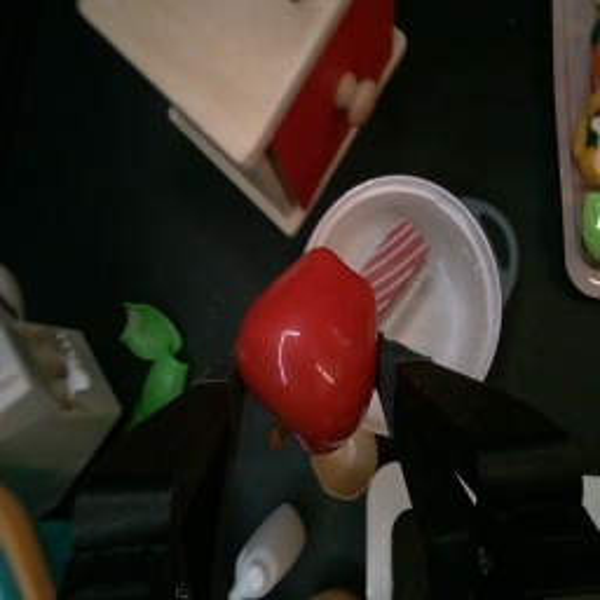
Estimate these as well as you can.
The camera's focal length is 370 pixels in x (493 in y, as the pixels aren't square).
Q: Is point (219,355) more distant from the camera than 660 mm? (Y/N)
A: N
